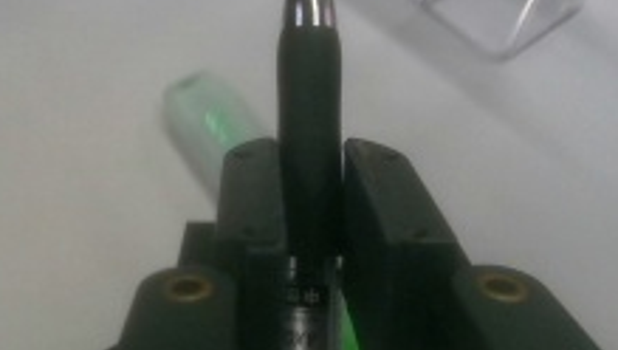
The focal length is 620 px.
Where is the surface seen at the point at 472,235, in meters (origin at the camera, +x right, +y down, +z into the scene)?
(0.055, 0.020, 0.216)

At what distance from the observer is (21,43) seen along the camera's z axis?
0.249m

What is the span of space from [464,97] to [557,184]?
0.157ft

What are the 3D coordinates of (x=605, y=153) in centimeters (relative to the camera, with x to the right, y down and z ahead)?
(10.9, -0.8, 23.7)

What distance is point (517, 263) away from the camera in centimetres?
21.2

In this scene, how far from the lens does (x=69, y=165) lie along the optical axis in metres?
0.220

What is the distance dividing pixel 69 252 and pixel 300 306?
139mm

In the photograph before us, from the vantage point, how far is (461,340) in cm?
6.6

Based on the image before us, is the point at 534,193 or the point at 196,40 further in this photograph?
the point at 196,40

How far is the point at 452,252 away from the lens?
73 millimetres

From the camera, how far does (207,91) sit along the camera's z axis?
22.2 cm

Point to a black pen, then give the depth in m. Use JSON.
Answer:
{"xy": [309, 91], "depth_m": 0.088}

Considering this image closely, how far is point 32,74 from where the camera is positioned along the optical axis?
0.790 feet

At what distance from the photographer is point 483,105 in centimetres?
24.6

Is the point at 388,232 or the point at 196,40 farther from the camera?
the point at 196,40

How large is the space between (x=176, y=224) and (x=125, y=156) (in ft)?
0.115

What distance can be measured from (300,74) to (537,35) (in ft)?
0.665
